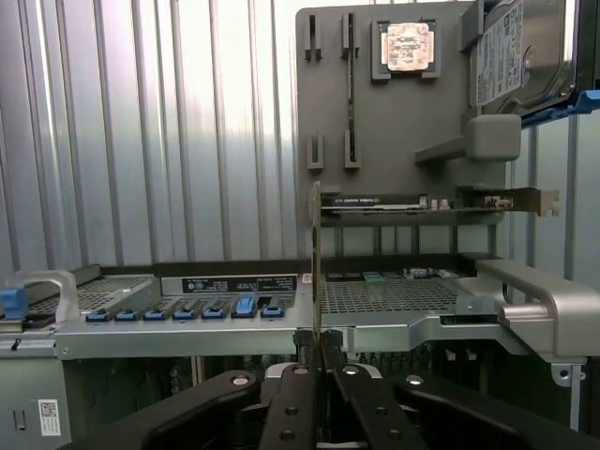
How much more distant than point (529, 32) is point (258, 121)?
12.7 centimetres

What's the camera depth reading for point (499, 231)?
38.2 centimetres

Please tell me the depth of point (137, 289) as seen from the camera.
33.6 centimetres

